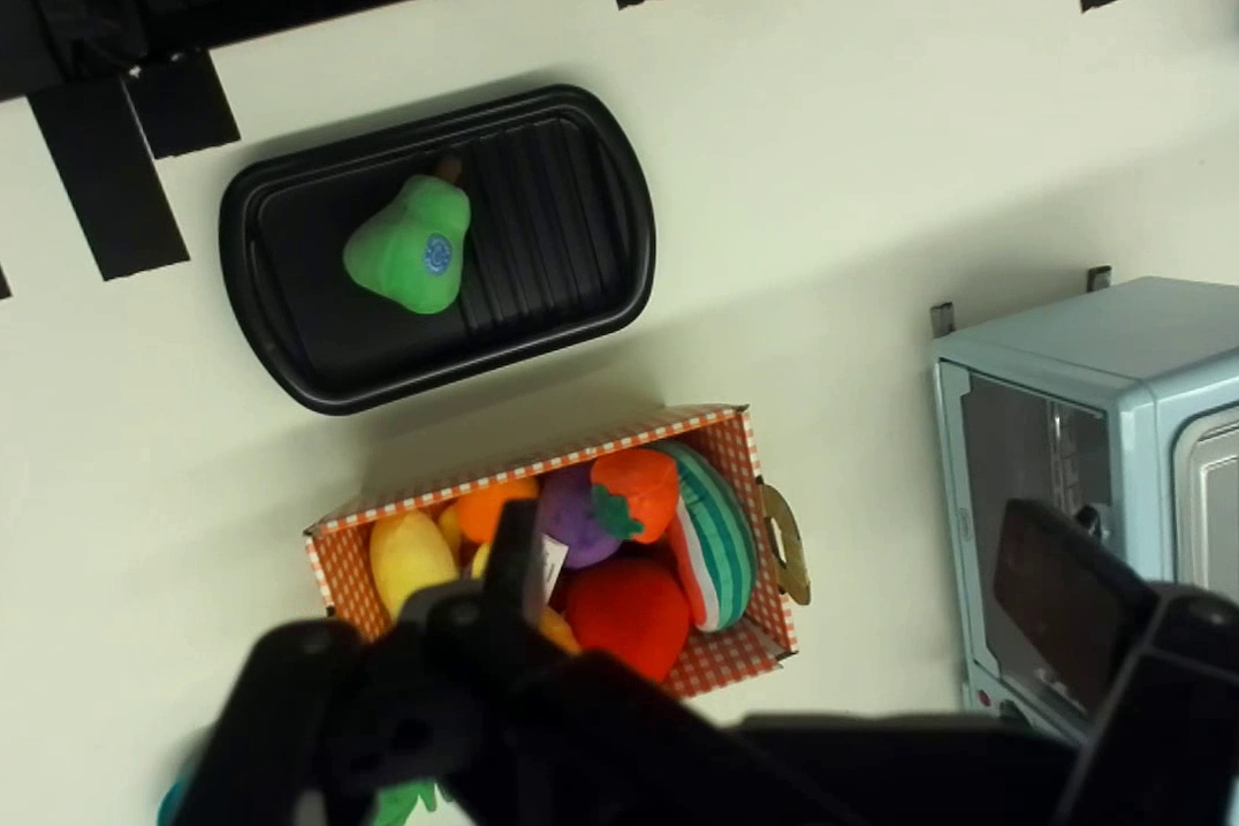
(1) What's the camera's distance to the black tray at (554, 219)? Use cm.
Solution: about 54.1 cm
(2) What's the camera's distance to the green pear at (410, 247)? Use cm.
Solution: about 46.9 cm
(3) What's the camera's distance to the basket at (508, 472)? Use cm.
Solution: about 48.4 cm
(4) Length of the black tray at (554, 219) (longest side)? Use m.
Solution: about 0.260 m
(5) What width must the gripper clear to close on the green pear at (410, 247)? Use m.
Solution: about 0.077 m
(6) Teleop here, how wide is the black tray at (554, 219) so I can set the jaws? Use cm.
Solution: about 15.7 cm
